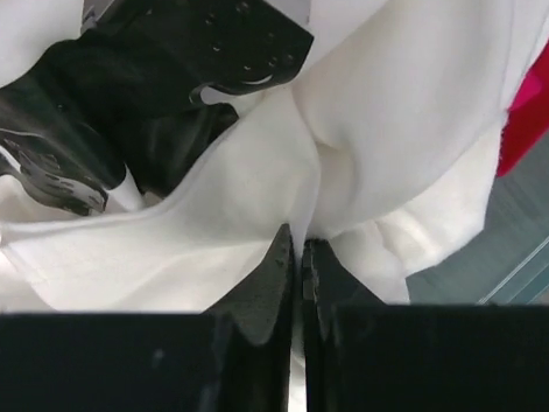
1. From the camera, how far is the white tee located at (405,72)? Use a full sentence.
The white tee located at (405,72) lies at roughly 109 mm from the camera.
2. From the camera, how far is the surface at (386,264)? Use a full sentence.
The surface at (386,264) lies at roughly 151 mm from the camera.
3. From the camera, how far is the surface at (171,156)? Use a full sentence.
The surface at (171,156) lies at roughly 128 mm from the camera.
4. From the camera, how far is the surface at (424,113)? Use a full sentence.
The surface at (424,113) lies at roughly 113 mm from the camera.
